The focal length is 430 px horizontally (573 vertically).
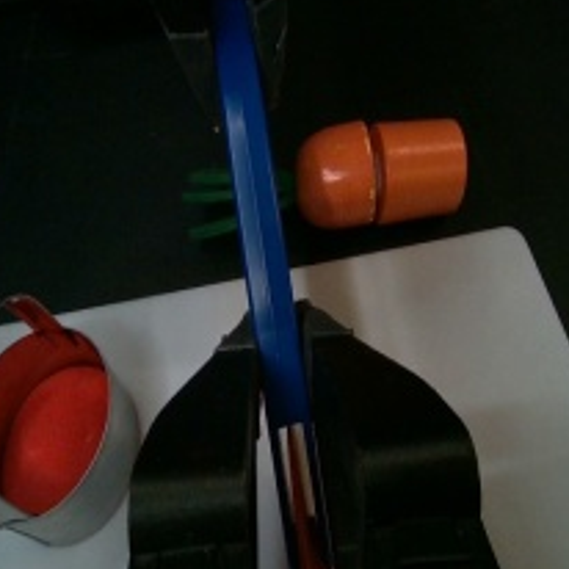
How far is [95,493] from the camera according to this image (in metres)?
0.15

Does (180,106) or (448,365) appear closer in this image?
(448,365)

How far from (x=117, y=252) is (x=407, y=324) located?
145 mm

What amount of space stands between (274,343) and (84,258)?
14.5cm

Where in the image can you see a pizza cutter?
(247, 216)

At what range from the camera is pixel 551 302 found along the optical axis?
19.7 cm

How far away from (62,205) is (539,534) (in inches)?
9.82

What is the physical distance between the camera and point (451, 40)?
27.4 centimetres

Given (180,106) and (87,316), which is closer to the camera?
(87,316)

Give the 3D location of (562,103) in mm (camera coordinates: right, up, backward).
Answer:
(160, 78, -249)

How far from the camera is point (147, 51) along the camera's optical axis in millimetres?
279

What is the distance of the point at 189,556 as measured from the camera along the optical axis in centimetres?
7.0

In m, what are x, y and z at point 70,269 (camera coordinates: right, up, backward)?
(-0.109, 0.006, -0.217)

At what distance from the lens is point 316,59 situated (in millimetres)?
272

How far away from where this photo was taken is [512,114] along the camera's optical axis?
247 mm

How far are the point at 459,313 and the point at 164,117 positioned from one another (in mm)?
183

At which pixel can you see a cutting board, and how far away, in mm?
(484,396), 183 mm

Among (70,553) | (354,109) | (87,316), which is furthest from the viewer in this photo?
(354,109)

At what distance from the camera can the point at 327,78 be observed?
26.4 centimetres
